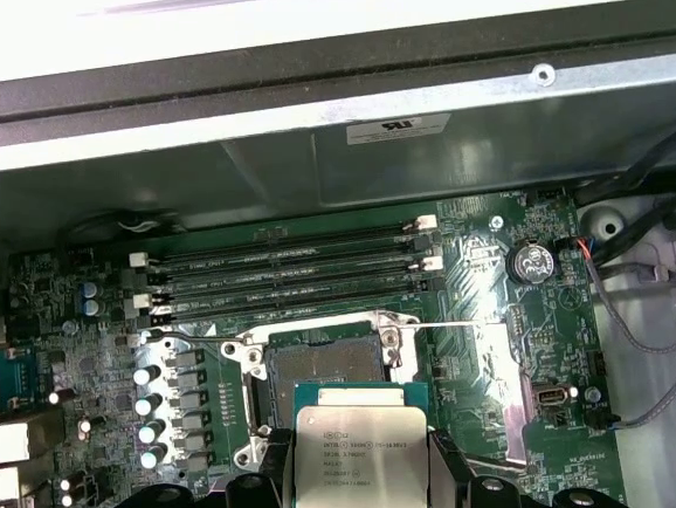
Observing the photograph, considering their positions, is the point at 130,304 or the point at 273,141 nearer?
the point at 273,141

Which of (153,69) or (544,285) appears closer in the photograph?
(153,69)

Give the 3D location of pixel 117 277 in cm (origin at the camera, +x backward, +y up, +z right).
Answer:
(-23.9, -1.3, -11.5)

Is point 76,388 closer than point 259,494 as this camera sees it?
No

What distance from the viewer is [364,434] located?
14.4 cm

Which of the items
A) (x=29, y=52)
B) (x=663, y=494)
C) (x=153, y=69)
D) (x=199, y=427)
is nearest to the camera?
(x=153, y=69)

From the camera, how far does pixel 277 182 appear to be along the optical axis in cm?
17.9

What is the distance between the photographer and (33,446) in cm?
20.7

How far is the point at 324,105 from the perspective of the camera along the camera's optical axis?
95 millimetres

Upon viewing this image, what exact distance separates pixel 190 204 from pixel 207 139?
0.118m

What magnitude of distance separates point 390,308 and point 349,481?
0.356ft

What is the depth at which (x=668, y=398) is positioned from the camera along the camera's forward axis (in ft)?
0.830

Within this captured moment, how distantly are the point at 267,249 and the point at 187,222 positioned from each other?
0.043 meters

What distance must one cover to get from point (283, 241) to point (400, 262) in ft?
0.201

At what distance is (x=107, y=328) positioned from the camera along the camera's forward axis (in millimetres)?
236

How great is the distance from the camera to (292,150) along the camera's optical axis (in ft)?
0.470

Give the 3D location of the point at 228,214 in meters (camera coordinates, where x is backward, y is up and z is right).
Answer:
(-0.228, 0.019, -0.054)

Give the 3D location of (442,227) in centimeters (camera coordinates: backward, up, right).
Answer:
(-24.5, 1.4, 5.5)

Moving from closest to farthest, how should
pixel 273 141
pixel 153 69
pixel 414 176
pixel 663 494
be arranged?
pixel 153 69 < pixel 273 141 < pixel 414 176 < pixel 663 494

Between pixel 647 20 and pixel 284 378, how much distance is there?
19.8 cm

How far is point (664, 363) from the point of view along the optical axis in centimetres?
25.3

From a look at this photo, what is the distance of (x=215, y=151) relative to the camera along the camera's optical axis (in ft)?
0.451

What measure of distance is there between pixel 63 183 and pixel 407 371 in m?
0.170
